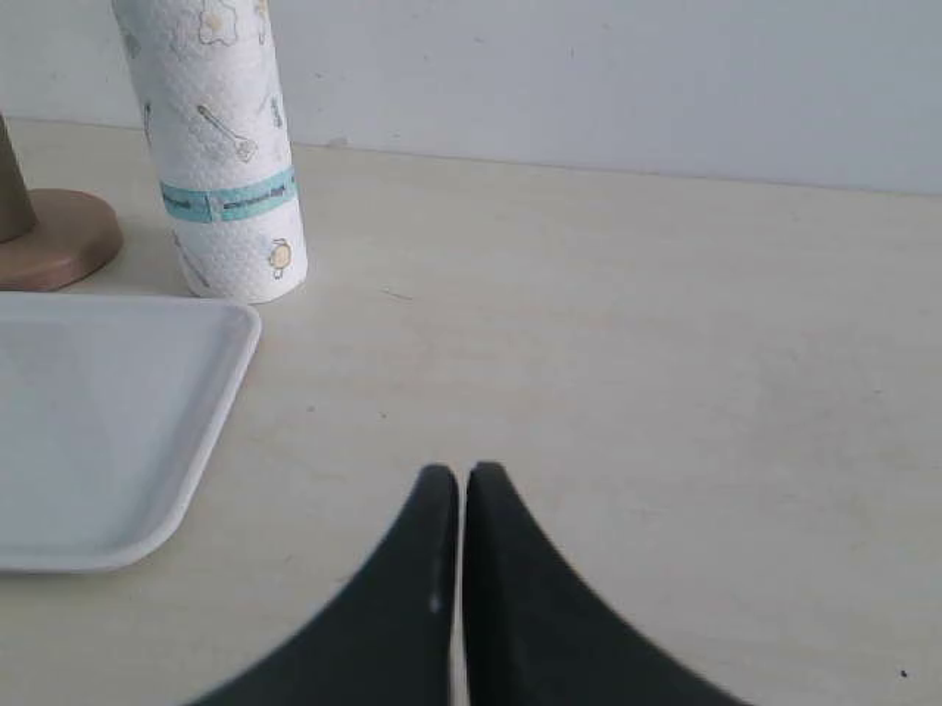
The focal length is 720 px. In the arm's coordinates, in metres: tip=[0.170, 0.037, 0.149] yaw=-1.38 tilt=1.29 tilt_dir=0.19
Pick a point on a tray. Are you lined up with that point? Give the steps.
Tray: pixel (103, 427)
Going straight down, the gripper lands: below the picture
Gap right in the picture ≈ -0.182 m
Gap up in the picture ≈ 0.191 m
Picture right, in the arm's axes = (cos(yaw), sin(yaw)) = (cos(-1.38), sin(-1.38)) = (0.190, -0.982)
Picture up, in the arm's axes = (-sin(yaw), cos(yaw)) = (0.982, 0.190)
Move = gap right × picture right + gap up × picture up = -0.182 × (0.190, -0.982) + 0.191 × (0.982, 0.190) = (0.153, 0.215) m
Goal = tip + move = (0.170, 0.037) + (0.153, 0.215) = (0.323, 0.252) m
Length of the move = √(0.153² + 0.215²) = 0.264 m
Lined up (within 0.02 m)? 0.264 ≥ 0.02, so no
